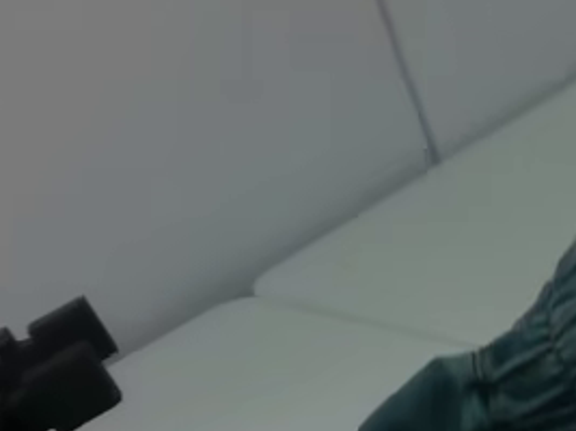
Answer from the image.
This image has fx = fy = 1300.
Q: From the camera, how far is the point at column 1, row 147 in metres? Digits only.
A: 0.835
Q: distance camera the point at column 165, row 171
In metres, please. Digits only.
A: 0.887
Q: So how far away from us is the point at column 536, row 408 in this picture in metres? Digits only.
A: 0.343
